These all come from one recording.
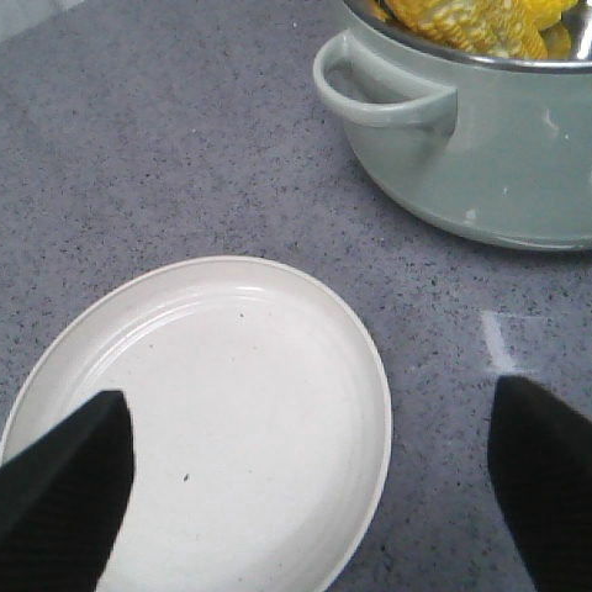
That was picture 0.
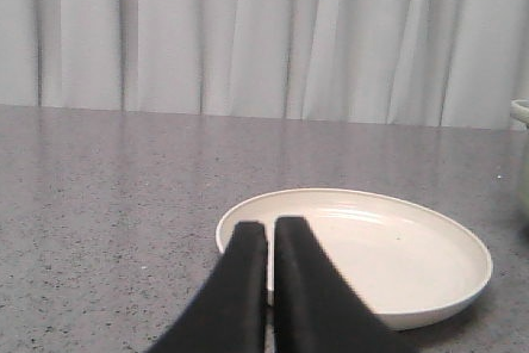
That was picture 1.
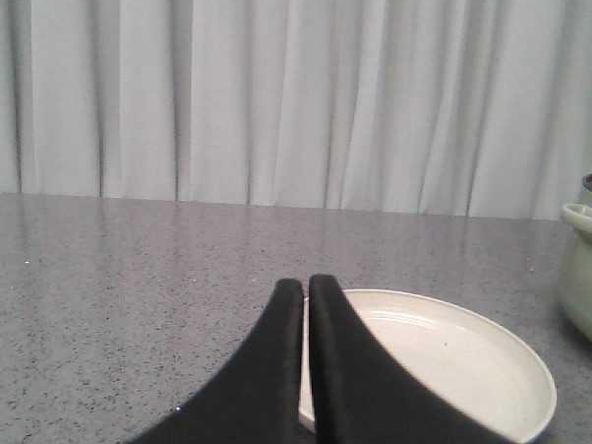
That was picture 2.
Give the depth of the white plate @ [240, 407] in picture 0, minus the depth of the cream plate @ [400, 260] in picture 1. -12.4 cm
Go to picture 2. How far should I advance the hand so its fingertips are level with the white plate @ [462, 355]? 19.9 cm
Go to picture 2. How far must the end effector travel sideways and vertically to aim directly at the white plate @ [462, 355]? right by 12.4 cm / down by 18.6 cm
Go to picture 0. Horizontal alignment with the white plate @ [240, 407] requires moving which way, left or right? left
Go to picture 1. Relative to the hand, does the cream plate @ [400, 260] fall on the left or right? right
